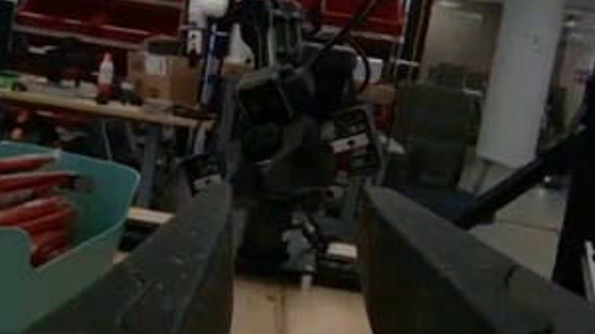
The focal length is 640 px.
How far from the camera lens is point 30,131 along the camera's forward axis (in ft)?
9.57

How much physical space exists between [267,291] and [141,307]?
0.68 meters

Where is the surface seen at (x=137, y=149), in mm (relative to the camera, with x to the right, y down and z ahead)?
(-864, -98, 3382)

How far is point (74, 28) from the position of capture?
359.7 centimetres

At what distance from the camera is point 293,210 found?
31.35 inches

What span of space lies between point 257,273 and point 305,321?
0.404 feet

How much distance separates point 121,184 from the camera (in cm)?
67.3

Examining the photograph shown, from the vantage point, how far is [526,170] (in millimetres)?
794

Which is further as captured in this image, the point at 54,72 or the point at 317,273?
the point at 54,72

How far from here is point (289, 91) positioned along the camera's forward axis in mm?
590

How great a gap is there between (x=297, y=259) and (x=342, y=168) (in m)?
0.24

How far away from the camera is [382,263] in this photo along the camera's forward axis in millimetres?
94

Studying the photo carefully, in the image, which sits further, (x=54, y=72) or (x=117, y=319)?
(x=54, y=72)

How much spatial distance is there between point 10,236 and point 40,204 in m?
0.15

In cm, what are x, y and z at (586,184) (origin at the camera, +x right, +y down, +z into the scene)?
(33.1, 1.8, 77.4)

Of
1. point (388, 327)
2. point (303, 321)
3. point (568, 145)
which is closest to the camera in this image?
point (388, 327)

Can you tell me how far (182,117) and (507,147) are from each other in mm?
2985

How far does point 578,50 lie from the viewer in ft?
16.51

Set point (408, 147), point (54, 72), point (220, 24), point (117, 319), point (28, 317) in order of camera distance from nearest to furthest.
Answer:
point (117, 319)
point (28, 317)
point (220, 24)
point (54, 72)
point (408, 147)

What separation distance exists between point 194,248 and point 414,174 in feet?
12.76

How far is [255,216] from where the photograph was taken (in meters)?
0.78

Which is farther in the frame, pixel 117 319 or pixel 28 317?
pixel 28 317

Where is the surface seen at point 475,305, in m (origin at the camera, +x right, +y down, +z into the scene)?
(0.018, 0.014, 0.069)
